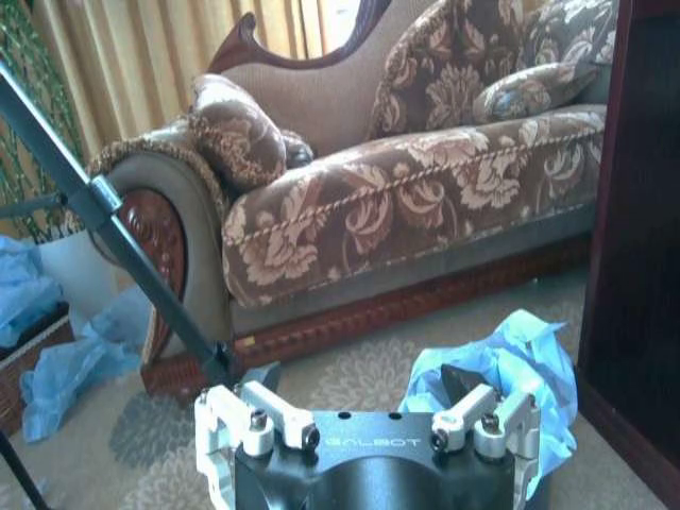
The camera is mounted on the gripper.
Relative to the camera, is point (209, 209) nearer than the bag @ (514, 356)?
no
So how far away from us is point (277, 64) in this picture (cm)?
168.7 cm
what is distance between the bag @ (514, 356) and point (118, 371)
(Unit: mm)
1305 mm
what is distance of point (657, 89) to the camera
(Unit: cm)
66.4 cm
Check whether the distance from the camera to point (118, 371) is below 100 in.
yes
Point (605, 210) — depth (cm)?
72.4 cm
